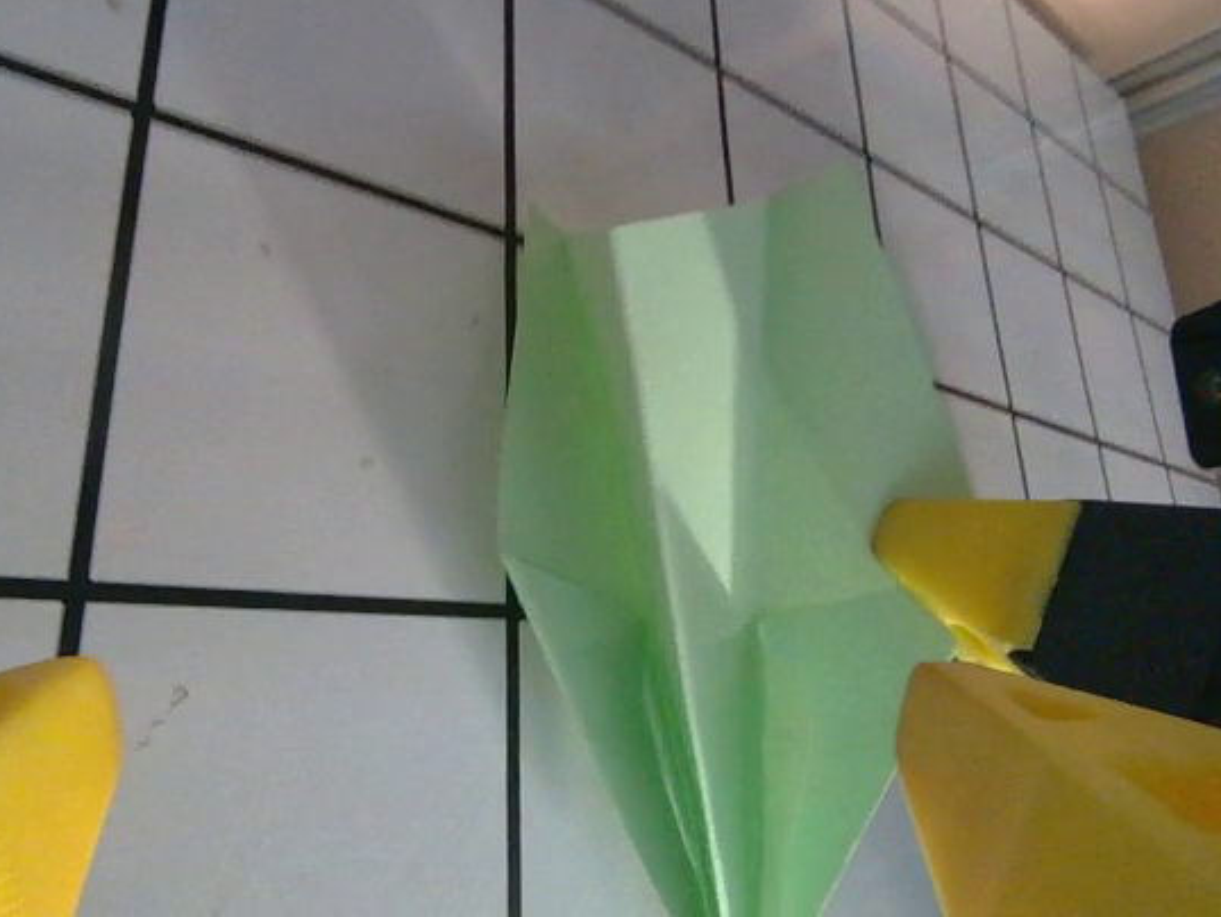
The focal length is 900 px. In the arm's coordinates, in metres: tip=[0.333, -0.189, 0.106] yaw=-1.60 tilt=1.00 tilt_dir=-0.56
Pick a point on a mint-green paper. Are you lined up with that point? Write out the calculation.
Mint-green paper: pixel (727, 405)
Going straight down, the gripper lands at: (173, 701)
Gap right in the image ≈ 0.097 m
Gap up in the image ≈ 0.064 m
Image right, in the arm's axes = (cos(yaw), sin(yaw)) = (cos(-1.60), sin(-1.60)) = (-0.029, -1.000)
Image up, in the arm's axes = (-sin(yaw), cos(yaw)) = (1.000, -0.029)
Move = gap right * image right + gap up * image up = 0.097 * (-0.029, -1.000) + 0.064 * (1.000, -0.029) = (0.061, -0.099) m
Goal = tip + move = (0.333, -0.189) + (0.061, -0.099) = (0.394, -0.288) m
Distance to move = sqrt(0.061^2 + (-0.099)^2) = 0.116 m
Lined up (within 0.02 m)? 0.116 >= 0.02, so no
